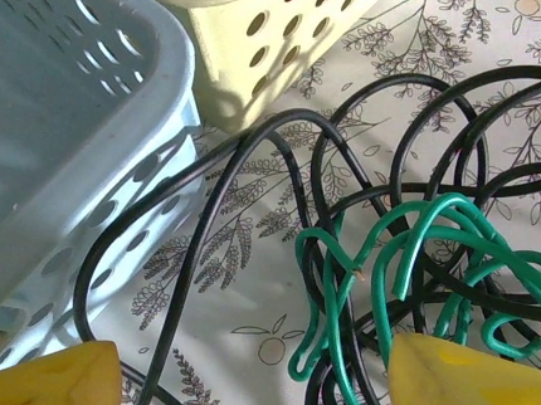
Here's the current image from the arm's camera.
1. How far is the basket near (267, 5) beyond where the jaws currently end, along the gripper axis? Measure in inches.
2.5
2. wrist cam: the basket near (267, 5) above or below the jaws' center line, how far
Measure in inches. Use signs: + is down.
-2.3
